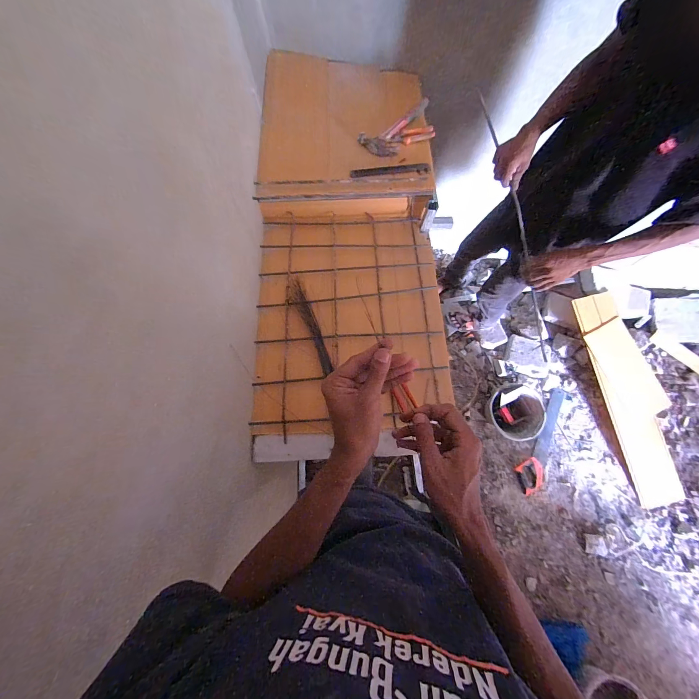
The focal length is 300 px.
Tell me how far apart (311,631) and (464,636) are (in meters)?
0.15

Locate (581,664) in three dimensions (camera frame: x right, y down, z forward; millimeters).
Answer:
(1022, 1390, 1309)

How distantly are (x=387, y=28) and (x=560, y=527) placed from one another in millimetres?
2170

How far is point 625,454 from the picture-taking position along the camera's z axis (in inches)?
58.47

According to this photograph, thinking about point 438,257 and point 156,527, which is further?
point 438,257

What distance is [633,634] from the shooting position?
4.345 ft

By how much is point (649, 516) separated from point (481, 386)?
99.7 cm

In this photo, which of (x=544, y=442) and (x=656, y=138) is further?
(x=544, y=442)

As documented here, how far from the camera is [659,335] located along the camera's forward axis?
1.66 meters

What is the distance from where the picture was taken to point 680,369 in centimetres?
163.5

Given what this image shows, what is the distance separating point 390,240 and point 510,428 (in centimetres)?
106.1

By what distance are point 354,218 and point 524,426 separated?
3.967ft

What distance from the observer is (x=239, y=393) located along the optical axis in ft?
2.33

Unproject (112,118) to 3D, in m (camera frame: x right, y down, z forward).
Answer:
(-0.272, -0.265, 0.341)

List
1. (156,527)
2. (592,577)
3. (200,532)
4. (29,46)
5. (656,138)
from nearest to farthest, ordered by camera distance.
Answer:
(29,46) < (156,527) < (200,532) < (656,138) < (592,577)

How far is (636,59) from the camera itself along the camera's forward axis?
58.2 cm

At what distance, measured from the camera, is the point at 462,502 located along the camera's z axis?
333 mm

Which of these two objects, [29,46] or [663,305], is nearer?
[29,46]

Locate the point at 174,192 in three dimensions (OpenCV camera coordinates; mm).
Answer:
(-276, -248, 469)

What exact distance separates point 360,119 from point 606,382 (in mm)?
1636

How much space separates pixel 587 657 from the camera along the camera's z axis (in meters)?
1.31

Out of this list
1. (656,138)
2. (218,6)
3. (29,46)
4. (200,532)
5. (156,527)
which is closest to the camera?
(29,46)

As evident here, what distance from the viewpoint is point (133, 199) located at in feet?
1.22
